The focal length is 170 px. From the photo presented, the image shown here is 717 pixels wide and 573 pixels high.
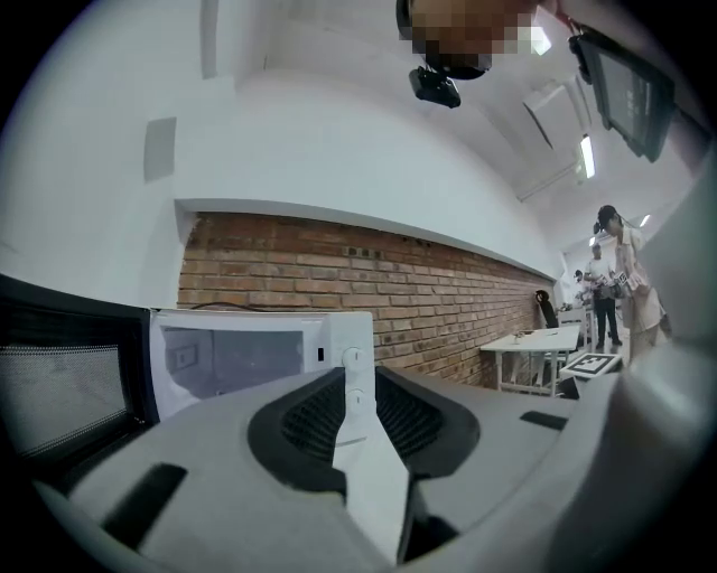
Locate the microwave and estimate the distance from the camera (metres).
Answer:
(257, 359), 0.257 metres

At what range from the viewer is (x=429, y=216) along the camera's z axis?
83.0 centimetres

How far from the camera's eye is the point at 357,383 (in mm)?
274

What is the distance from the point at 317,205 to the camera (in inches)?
23.82

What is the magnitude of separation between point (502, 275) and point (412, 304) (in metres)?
1.224

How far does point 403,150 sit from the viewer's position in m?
0.874

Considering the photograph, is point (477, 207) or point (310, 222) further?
point (477, 207)

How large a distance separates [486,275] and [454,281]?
0.485 meters

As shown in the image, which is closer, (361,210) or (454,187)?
(361,210)

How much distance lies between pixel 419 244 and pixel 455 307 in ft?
1.503

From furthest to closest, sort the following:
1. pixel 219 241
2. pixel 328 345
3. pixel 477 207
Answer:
pixel 477 207
pixel 219 241
pixel 328 345

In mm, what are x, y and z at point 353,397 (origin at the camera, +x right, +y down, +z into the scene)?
(-10, 196, 266)

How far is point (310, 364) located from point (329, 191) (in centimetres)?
63.1

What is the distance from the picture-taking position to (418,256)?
0.948 metres

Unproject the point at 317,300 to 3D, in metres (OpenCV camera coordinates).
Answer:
(-0.172, 0.059, 0.689)

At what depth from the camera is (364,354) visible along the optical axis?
0.283m

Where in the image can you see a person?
(634, 293)

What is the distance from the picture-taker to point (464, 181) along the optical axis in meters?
1.112

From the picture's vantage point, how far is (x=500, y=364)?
34.39 inches
